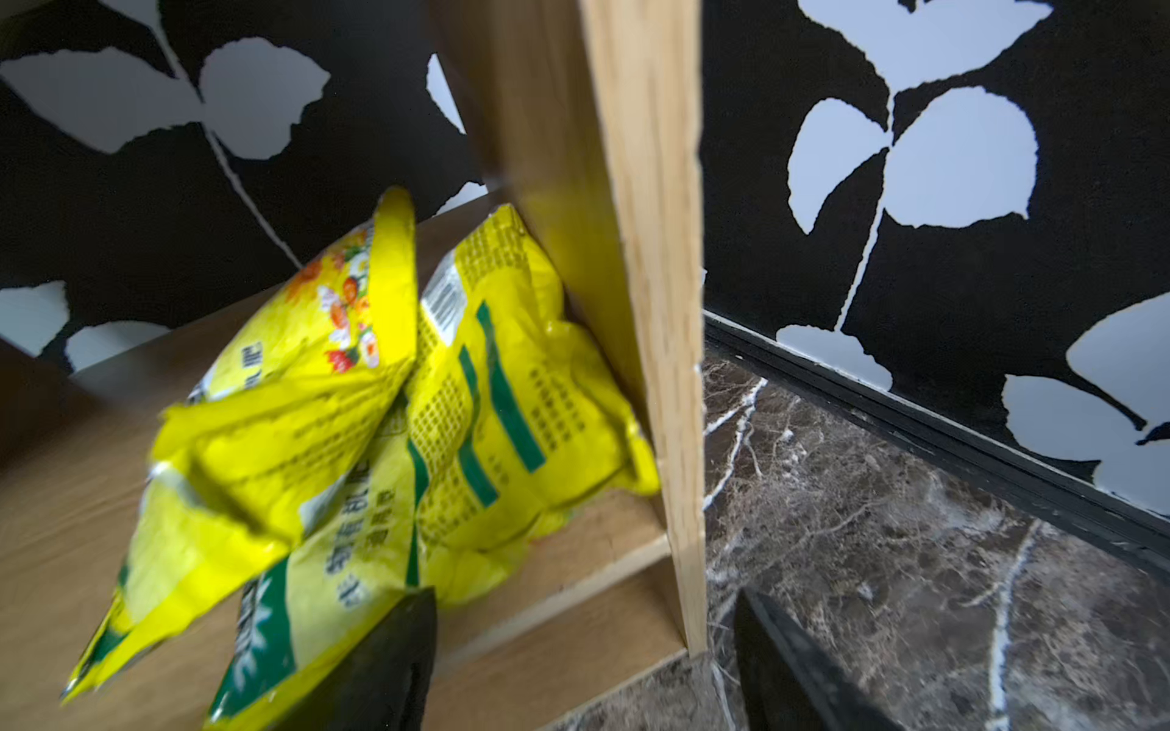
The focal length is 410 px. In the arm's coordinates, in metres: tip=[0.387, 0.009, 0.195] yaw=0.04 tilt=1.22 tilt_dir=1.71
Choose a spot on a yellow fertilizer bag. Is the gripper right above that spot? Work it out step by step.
Yellow fertilizer bag: at (258, 450)
Spot straight below the gripper: (670, 708)
Offset right in the image: about -0.073 m
Offset up in the image: about 0.028 m
Image right, in the arm's axes = (cos(yaw), sin(yaw)) = (cos(0.04), sin(0.04)) = (0.999, 0.040)
Image up, in the arm's axes = (-sin(yaw), cos(yaw)) = (-0.040, 0.999)
Move = offset right * image right + offset up * image up = -0.073 * (0.999, 0.040) + 0.028 * (-0.040, 0.999) = (-0.074, 0.025) m
Target = tip + move = (0.387, 0.009) + (-0.074, 0.025) = (0.313, 0.034) m
Length of the move = sqrt((-0.074)^2 + 0.025^2) = 0.078 m
Lined up (within 0.02 m)? 0.078 >= 0.02, so no
